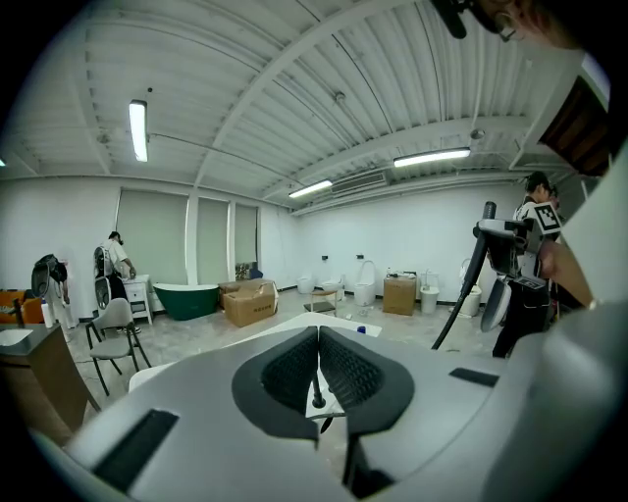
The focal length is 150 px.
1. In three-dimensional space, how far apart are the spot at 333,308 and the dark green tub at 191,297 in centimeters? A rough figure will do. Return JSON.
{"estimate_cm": 252}
